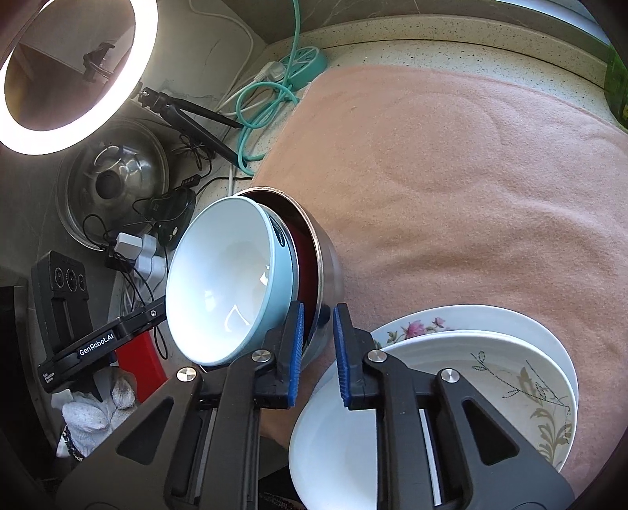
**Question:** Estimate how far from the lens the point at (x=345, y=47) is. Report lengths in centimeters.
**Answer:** The point at (x=345, y=47) sits about 33.0 cm away.

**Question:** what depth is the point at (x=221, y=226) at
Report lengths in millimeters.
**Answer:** The camera is 171 mm from the point at (x=221, y=226).

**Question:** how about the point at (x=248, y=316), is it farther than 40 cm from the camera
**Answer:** no

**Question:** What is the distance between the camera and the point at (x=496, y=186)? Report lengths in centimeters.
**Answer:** 14.0 cm or so.

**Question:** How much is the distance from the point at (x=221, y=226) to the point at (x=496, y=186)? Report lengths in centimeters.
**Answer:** I get 21.1 cm.

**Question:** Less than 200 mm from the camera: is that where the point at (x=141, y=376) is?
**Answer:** no

